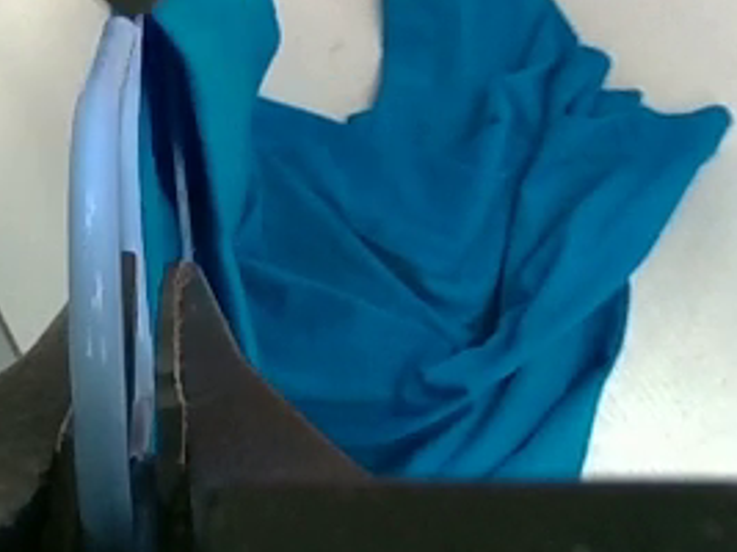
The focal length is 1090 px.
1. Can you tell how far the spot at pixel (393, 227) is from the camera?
Roughly 47.8 centimetres.
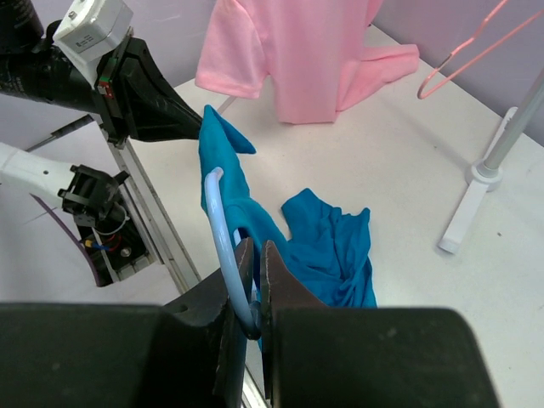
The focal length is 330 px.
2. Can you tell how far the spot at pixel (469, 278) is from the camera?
Roughly 54.5 centimetres.
